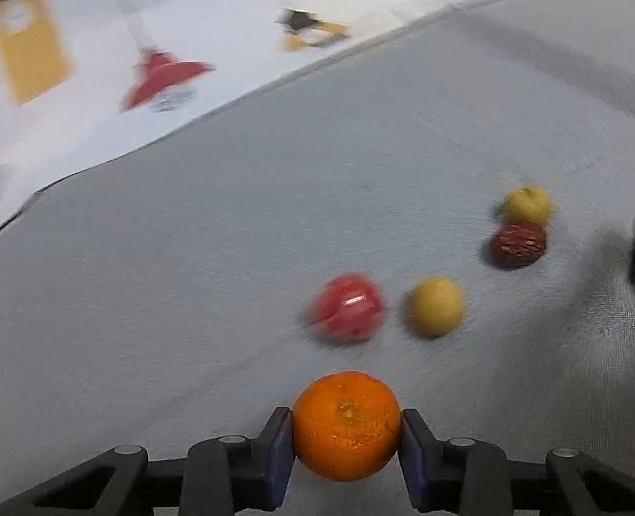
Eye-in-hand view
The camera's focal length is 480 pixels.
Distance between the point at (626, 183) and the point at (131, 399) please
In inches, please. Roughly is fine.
I'd say 12 in.

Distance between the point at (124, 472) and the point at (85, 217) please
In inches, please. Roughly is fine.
I'd say 10 in.

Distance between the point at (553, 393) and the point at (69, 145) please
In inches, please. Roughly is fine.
I'd say 15 in.

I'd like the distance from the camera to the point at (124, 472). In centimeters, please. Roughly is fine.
Close to 8 cm.

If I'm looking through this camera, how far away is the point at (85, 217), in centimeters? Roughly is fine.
Around 30 cm.

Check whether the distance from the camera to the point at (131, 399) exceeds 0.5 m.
No

